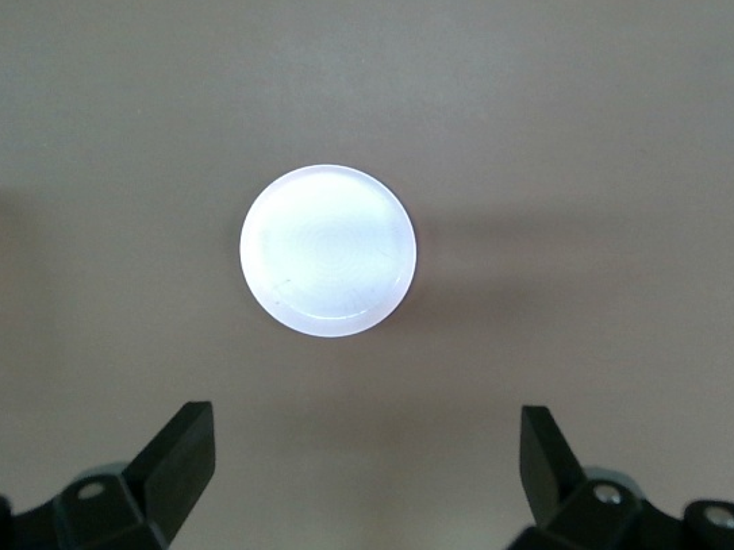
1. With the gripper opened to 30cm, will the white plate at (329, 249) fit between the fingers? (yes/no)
yes
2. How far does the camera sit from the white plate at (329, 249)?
558mm
